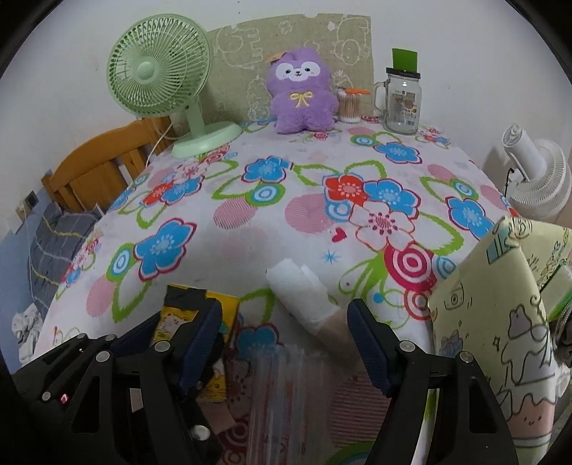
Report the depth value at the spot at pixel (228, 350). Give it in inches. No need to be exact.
6 inches

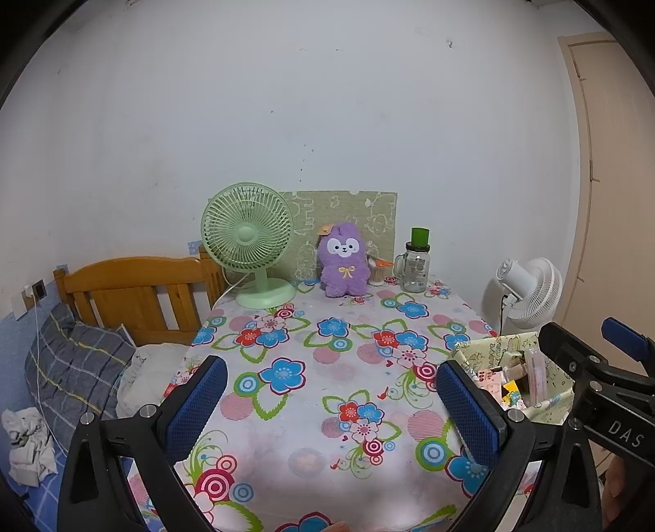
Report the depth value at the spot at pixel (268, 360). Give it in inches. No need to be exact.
18 inches

